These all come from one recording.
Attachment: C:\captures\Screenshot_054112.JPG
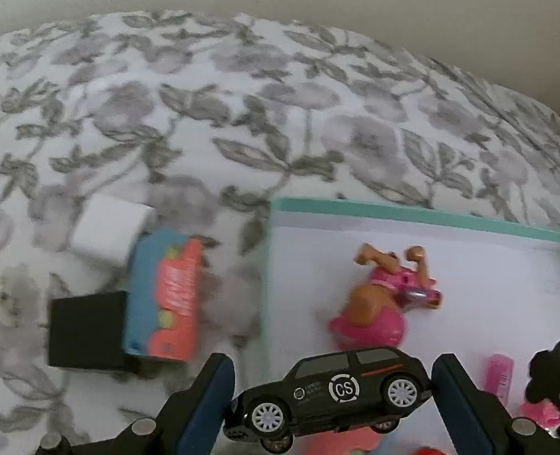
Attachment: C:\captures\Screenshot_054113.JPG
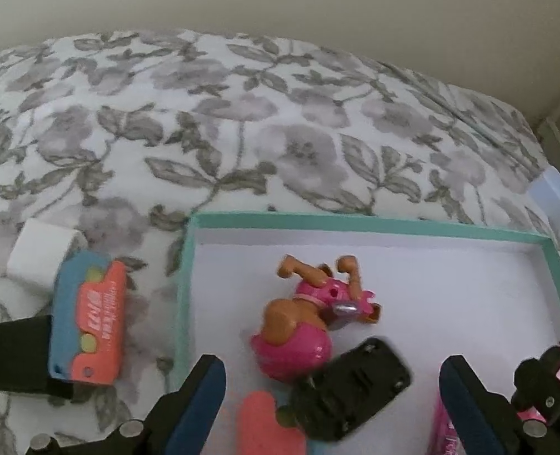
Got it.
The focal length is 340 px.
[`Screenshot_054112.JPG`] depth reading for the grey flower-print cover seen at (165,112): 26.8 cm.
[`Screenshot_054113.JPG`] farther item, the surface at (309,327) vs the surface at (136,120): The surface at (136,120).
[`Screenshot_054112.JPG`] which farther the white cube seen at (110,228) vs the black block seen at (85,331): The white cube.
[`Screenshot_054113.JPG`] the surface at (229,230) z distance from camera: 20.5 cm.
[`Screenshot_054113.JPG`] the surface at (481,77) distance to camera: 43.1 cm.
